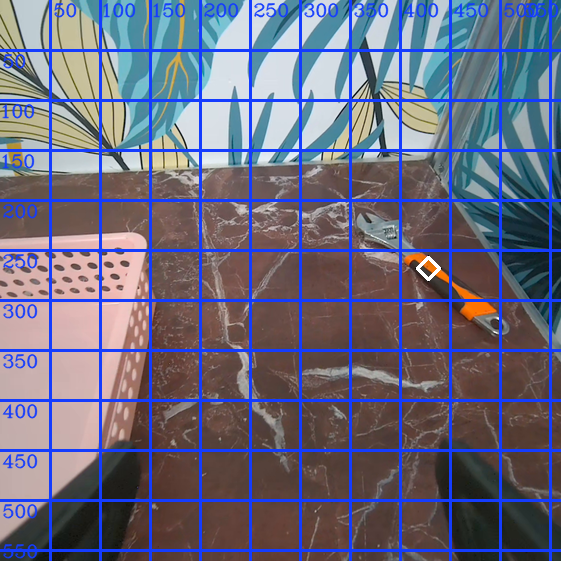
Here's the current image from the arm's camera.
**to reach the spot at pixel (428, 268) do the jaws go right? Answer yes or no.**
yes

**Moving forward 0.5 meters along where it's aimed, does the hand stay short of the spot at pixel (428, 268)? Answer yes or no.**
no

